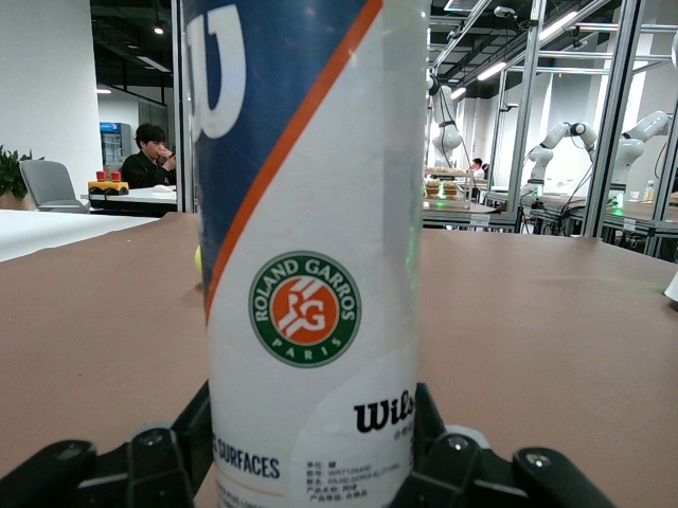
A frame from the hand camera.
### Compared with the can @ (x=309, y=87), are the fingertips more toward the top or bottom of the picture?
bottom

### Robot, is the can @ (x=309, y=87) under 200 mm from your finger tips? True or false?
true

